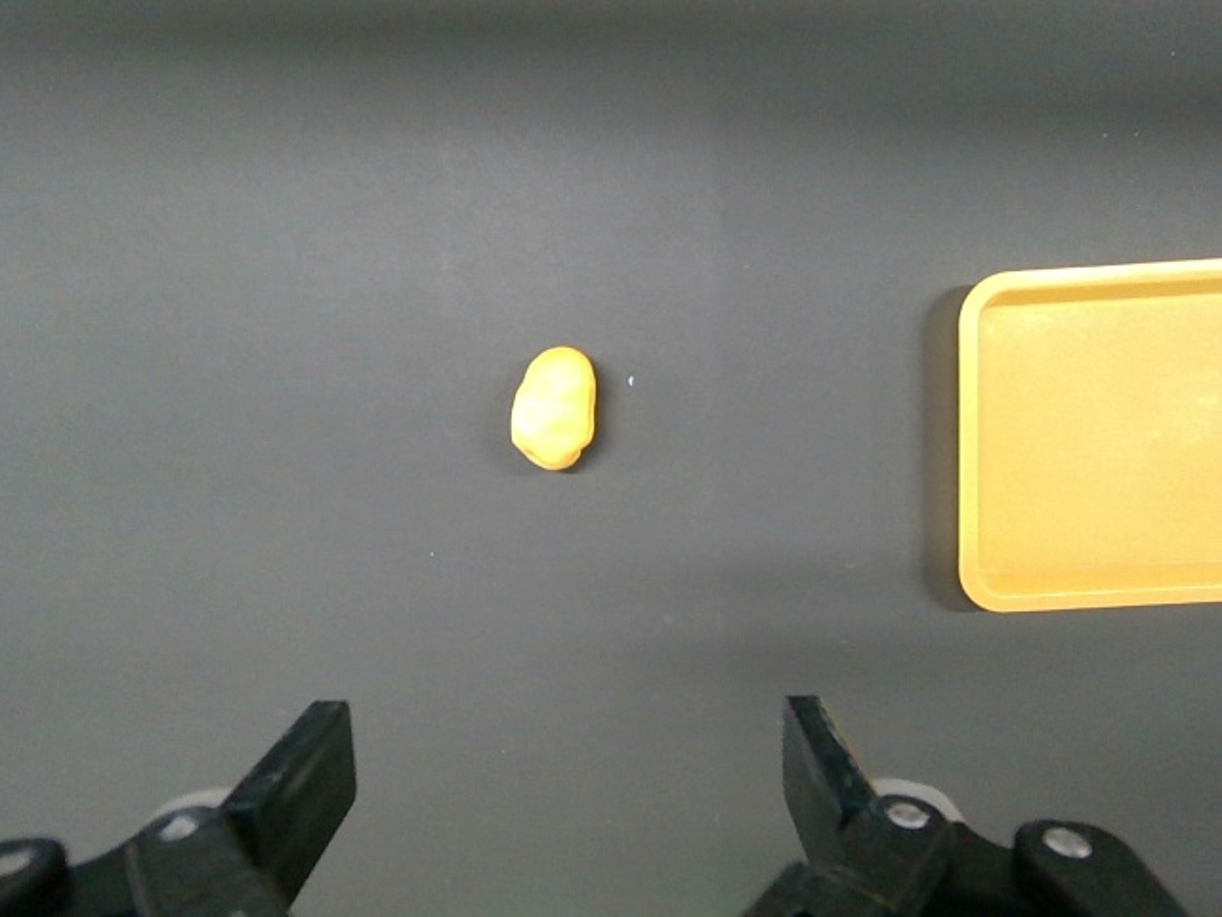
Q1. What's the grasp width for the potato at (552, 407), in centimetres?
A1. 6.5

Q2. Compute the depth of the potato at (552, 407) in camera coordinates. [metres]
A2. 0.542

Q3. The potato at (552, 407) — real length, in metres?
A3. 0.092

